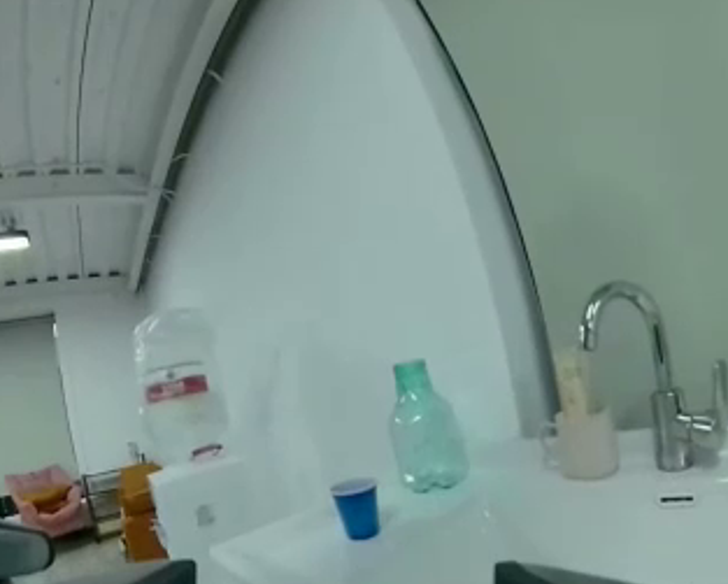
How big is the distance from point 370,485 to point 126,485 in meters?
3.326

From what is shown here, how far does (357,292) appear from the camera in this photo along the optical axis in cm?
96.0

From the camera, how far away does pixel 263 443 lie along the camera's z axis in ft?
4.672

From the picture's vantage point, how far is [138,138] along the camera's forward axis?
7.479 ft

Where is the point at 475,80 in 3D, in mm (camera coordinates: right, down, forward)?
(286, -553, 882)

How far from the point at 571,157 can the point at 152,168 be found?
286.8cm

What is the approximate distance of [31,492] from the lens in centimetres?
213.0

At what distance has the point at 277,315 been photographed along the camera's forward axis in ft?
4.280

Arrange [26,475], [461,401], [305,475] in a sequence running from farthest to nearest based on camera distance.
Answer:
[26,475] > [305,475] > [461,401]

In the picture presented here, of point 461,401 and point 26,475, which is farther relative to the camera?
point 26,475

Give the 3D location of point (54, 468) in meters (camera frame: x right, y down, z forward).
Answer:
(-3.403, 1.724, 2.652)

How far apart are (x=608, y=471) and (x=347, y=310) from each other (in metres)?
0.729

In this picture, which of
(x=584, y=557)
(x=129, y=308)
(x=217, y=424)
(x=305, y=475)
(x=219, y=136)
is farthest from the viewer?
(x=129, y=308)

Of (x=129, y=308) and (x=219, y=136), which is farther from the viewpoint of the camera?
(x=129, y=308)

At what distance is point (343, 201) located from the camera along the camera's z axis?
1011mm

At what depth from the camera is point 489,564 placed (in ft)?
0.937

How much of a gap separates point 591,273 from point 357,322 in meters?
0.572

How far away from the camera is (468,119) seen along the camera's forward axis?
0.878m

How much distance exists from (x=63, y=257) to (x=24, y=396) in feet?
5.435

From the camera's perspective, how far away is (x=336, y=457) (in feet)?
3.330

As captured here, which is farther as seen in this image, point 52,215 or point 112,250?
point 112,250

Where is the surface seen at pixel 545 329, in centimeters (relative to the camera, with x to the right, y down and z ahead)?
(38.9, 6.5, 72.2)

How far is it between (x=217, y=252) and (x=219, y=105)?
82.4cm
